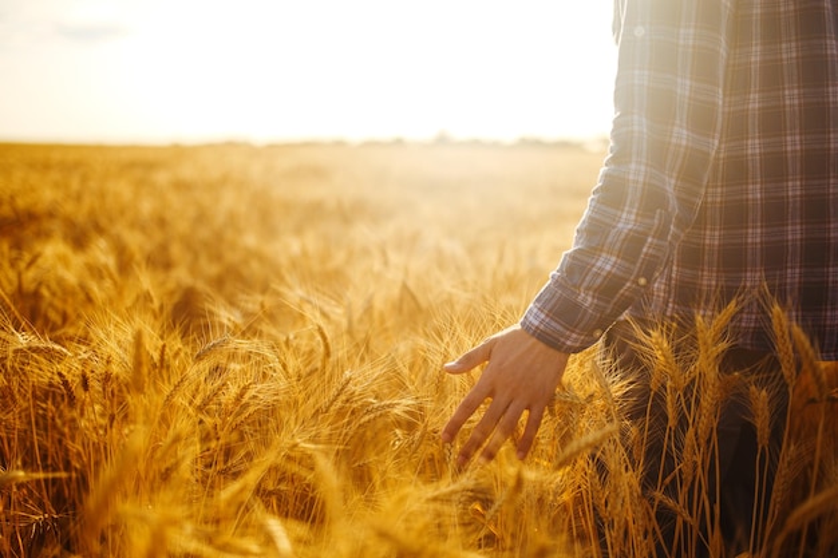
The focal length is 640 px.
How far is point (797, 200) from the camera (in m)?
0.96
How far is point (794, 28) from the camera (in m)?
0.94
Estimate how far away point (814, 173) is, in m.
0.96
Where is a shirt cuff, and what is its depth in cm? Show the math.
Pixel: (564, 320)
Opposite edges: (528, 308), (603, 333)
Size in pixels = sqrt((603 - 528)**2 + (333 - 308)**2) = 79 px
Real size ~ 10.5 cm
Distance = focal length * real size / size in pixels = 640 * 10.5 / 79 = 85.1 cm
